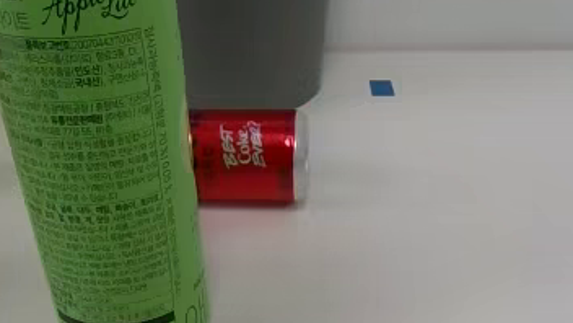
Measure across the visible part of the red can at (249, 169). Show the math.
Actual size ≈ 5.1 cm
Edges: (249, 111), (249, 203)
Apparent size = 203 - 111 = 92 px
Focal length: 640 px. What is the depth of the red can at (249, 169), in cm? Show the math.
Depth = focal length * actual size / apparent size = 640 * 5.1 / 92 = 35.5 cm
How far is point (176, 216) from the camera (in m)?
0.234
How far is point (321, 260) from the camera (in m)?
0.330
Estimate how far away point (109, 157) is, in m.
0.207
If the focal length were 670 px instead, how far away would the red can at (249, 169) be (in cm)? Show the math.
Depth = focal length * actual size / apparent size = 670 * 5.1 / 92 = 37.1 cm
